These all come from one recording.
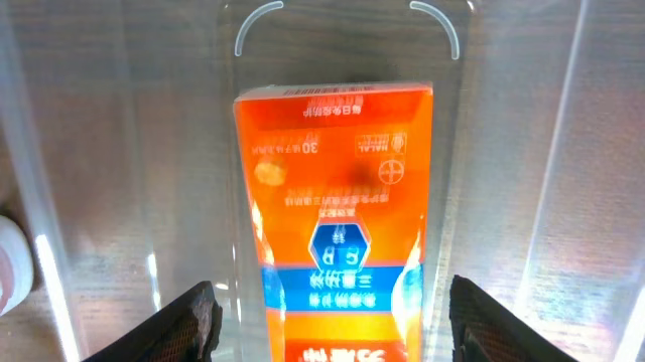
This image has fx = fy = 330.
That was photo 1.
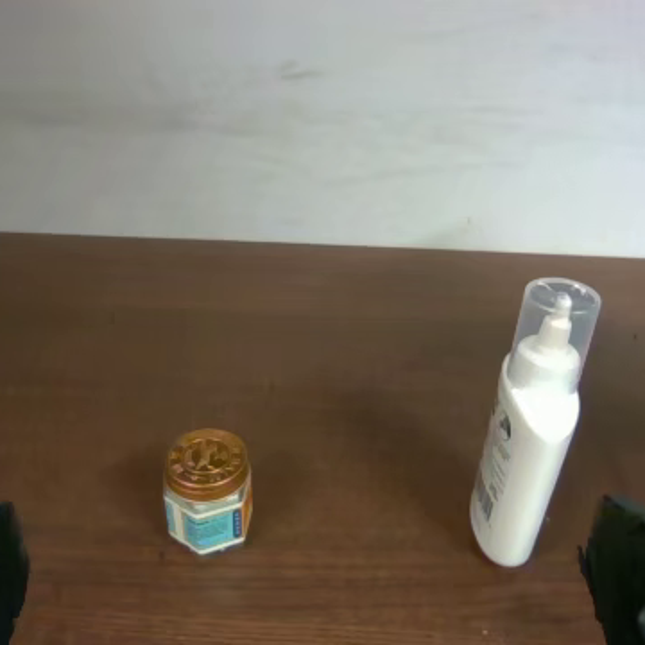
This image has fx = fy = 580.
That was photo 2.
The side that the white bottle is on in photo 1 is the left.
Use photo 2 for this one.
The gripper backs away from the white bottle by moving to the left.
